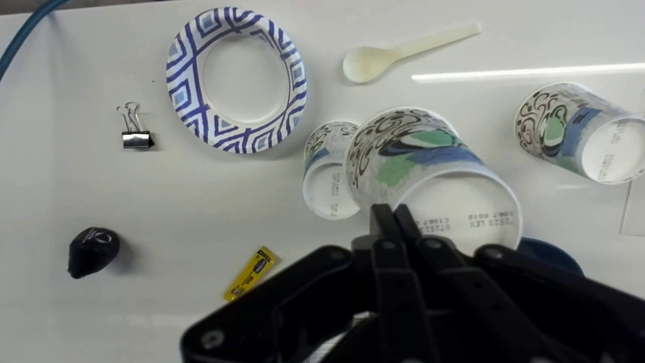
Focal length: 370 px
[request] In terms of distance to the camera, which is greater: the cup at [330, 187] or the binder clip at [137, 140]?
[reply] The binder clip.
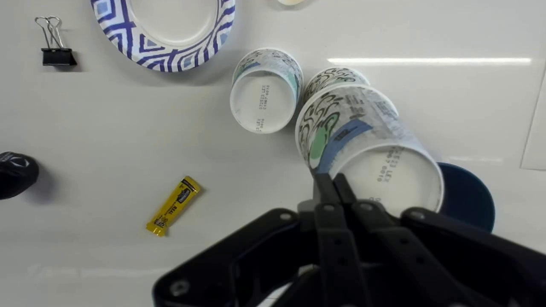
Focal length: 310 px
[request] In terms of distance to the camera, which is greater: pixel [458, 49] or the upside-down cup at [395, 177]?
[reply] Pixel [458, 49].
